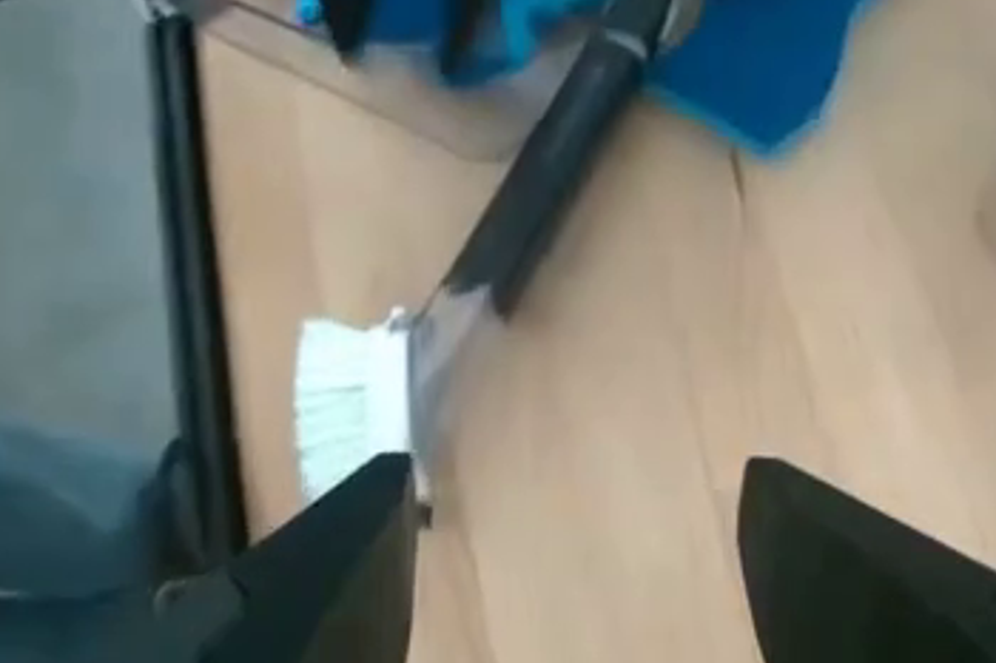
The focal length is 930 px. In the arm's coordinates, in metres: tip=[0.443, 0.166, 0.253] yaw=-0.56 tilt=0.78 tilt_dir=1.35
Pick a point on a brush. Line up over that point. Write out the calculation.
Brush: at (442, 334)
Where the gripper would land: (742, 643)
Error right in the image ~ -0.104 m
Error up in the image ~ 0.117 m
Image right, in the arm's axes = (cos(yaw), sin(yaw)) = (cos(-0.56), sin(-0.56)) = (0.847, -0.531)
Image up, in the arm's axes = (-sin(yaw), cos(yaw)) = (0.531, 0.847)
Move = error right * image right + error up * image up = -0.104 * (0.847, -0.531) + 0.117 * (0.531, 0.847) = (-0.026, 0.154) m
Goal = tip + move = (0.443, 0.166) + (-0.026, 0.154) = (0.417, 0.320) m
Length of the move = sqrt((-0.026)**2 + 0.154**2) = 0.156 m
Already lined up (within 0.02 m)? 0.156 >= 0.02, so no
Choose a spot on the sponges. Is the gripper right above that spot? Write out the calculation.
Sponges: at (732, 4)
Where the gripper would land: (742, 643)
Error right in the image ~ 0.020 m
Error up in the image ~ 0.245 m
Image right, in the arm's axes = (cos(yaw), sin(yaw)) = (cos(-0.56), sin(-0.56)) = (0.847, -0.531)
Image up, in the arm's axes = (-sin(yaw), cos(yaw)) = (0.531, 0.847)
Move = error right * image right + error up * image up = 0.020 * (0.847, -0.531) + 0.245 * (0.531, 0.847) = (0.147, 0.197) m
Goal = tip + move = (0.443, 0.166) + (0.147, 0.197) = (0.590, 0.363) m
Length of the move = sqrt(0.147**2 + 0.197**2) = 0.246 m
Lined up (within 0.02 m)? 0.246 >= 0.02, so no
